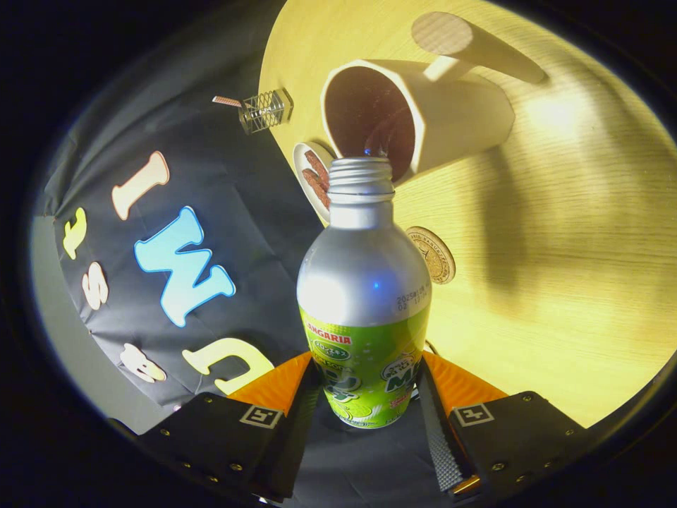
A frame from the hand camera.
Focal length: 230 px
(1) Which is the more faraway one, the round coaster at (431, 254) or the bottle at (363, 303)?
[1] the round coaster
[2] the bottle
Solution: 1
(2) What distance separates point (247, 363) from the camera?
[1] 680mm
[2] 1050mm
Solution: 1
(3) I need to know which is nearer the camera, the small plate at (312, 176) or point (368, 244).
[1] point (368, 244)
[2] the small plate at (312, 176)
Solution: 1
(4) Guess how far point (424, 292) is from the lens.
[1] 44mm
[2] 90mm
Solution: 2
